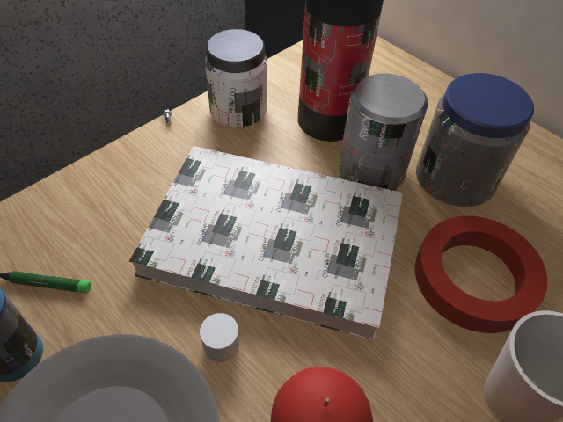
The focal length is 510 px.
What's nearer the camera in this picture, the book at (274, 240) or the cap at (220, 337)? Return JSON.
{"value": "cap"}
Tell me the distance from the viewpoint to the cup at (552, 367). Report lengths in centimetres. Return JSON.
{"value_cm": 40.5}
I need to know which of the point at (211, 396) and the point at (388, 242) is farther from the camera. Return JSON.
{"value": "point at (388, 242)"}
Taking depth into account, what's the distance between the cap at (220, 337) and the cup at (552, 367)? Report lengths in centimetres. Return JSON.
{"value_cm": 26.5}
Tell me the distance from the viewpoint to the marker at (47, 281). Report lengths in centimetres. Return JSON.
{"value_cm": 46.3}
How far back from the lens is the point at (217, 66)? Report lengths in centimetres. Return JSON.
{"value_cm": 54.8}
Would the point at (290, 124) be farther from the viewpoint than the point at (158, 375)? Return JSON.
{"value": true}
